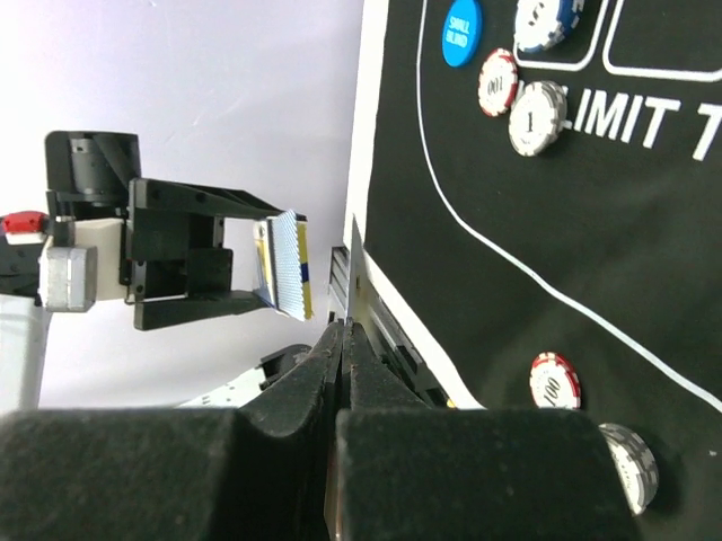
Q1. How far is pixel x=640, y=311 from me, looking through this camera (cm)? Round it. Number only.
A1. 22

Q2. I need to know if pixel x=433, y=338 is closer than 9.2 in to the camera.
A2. no

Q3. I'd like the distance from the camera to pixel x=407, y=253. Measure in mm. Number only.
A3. 480

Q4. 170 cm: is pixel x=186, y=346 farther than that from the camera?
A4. no

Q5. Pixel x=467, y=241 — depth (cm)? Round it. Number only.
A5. 37

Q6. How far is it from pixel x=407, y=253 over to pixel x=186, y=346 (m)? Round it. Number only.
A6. 0.47

